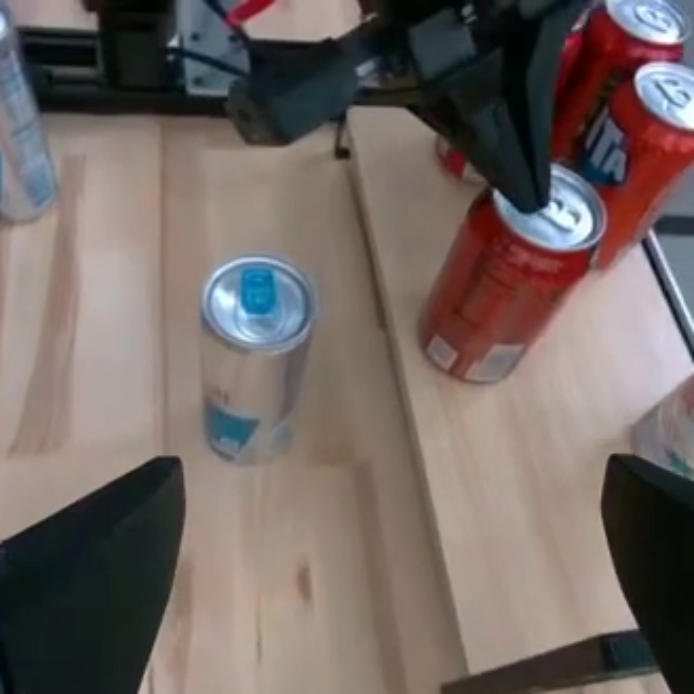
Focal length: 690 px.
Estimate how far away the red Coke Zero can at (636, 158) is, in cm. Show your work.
Physical size ~ 5.9 cm
Endpoints: (592, 122), (672, 188)
Apparent size = sqrt((672 - 592)**2 + (188 - 122)**2) = 104 px
Distance from the camera = focal length * physical size / apparent size = 690 * 5.9 / 104 = 39.1 cm
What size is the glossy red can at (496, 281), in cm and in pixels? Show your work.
Physical size ~ 12.5 cm
Endpoints: (435, 362), (577, 175)
Apparent size = sqrt((577 - 435)**2 + (362 - 175)**2) = 235 px
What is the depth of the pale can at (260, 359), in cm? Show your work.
Physical size ~ 4.9 cm
Endpoints: (201, 359), (306, 359)
Apparent size = 306 - 201 = 105 px
Distance from the camera = focal length * physical size / apparent size = 690 * 4.9 / 105 = 32.2 cm
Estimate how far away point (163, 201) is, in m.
0.49
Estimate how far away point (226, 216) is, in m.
0.49
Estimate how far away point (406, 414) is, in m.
0.40
